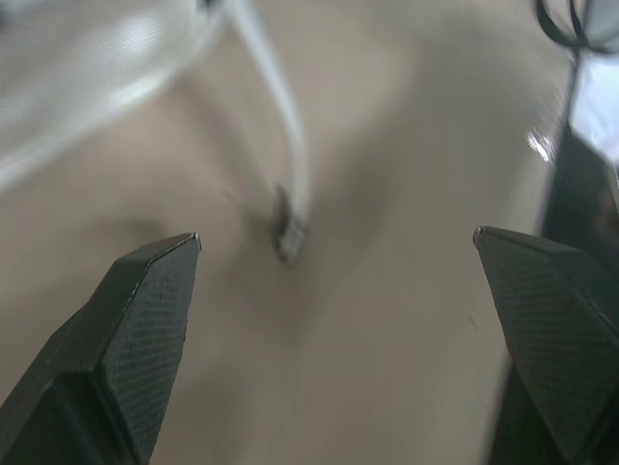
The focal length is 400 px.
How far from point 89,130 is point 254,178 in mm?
58

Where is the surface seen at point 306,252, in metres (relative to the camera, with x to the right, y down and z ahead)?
(-0.001, 0.007, 0.147)

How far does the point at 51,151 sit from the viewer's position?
12.4 centimetres

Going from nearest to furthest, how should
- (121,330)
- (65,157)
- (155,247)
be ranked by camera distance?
(121,330), (155,247), (65,157)

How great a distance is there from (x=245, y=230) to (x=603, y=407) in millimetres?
107

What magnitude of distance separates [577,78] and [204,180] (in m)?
0.33

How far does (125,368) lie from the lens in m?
0.06

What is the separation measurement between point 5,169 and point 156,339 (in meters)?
0.09

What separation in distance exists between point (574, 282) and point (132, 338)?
75mm

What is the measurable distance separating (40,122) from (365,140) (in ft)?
0.43

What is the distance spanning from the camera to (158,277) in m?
0.08

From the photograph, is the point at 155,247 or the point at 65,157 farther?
the point at 65,157

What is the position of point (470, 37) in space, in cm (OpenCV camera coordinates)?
(11.7, -14.2, 28.6)

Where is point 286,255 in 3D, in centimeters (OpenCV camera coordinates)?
(-0.8, 0.8, 14.3)

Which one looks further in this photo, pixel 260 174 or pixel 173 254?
pixel 260 174

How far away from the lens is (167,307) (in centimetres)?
8.0

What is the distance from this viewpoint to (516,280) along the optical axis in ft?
0.28

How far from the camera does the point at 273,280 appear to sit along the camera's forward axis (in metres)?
0.14

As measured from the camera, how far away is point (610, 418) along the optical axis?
0.199 ft

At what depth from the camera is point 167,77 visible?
0.15m

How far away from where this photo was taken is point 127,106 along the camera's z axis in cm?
14.1

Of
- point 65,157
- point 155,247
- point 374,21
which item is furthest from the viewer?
point 374,21
